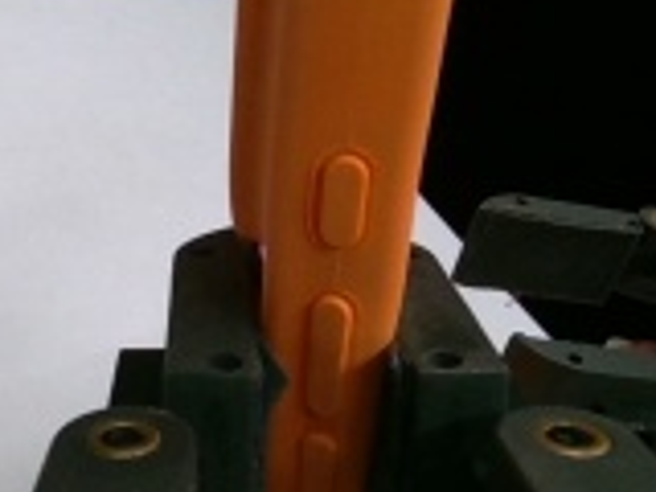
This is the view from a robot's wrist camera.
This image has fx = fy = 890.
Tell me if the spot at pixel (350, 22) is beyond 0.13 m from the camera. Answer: no
